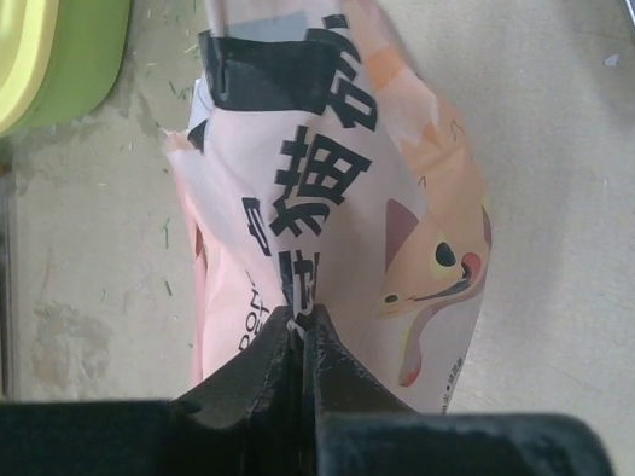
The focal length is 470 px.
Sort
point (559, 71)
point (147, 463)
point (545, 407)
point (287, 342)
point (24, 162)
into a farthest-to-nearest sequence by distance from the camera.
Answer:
point (24, 162) → point (545, 407) → point (559, 71) → point (287, 342) → point (147, 463)

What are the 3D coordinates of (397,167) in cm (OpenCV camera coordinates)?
(2.4, -2.1, 13.9)

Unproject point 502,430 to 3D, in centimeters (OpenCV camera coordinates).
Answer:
(1.3, 1.4, 3.3)

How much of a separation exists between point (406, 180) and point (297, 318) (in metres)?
0.053

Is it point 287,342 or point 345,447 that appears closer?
point 345,447

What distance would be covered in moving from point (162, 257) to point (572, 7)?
0.286 metres

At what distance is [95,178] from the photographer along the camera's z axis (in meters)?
0.344

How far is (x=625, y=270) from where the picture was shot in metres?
0.229

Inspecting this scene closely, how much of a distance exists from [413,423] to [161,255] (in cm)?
32.0

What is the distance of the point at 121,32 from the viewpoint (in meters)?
0.304

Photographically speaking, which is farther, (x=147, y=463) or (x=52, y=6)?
(x=52, y=6)

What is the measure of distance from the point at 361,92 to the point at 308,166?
0.024m

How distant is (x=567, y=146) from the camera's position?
232 millimetres

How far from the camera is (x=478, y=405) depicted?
0.263 metres

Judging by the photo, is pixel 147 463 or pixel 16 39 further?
pixel 16 39

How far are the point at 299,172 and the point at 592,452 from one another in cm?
9.8

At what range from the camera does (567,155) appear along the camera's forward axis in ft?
0.761

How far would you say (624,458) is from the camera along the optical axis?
9.41 inches

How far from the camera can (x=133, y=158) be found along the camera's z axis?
0.330m

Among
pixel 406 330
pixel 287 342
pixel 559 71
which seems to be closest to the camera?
pixel 287 342

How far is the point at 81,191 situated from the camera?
0.350 meters

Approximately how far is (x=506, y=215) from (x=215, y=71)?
0.181 m

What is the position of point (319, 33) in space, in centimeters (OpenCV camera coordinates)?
(0.0, -5.1, 11.6)
